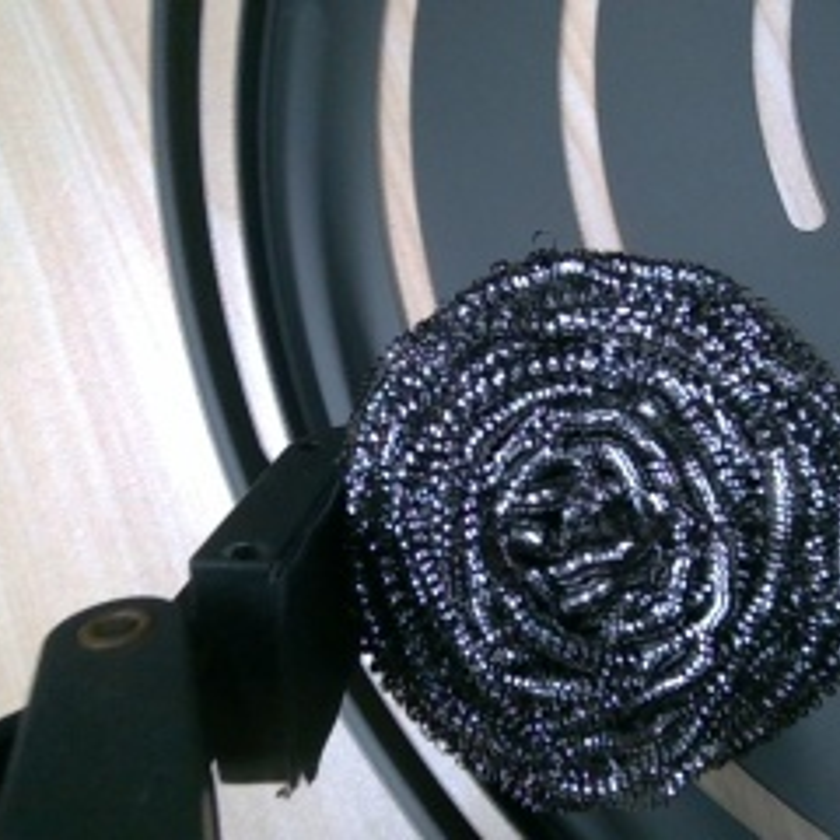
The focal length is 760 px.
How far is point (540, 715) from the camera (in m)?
0.072
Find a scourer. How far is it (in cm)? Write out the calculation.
Location: (621, 498)
Opposite edges: (373, 655), (834, 382)
Apparent span = sqrt((834 - 373)^2 + (655 - 382)^2) = 536 px
Physical span: about 5.3 cm
Depth = focal length * physical span / apparent span = 760 * 5.3 / 536 = 7.5 cm
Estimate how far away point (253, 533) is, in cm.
7.2
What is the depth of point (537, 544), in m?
0.071
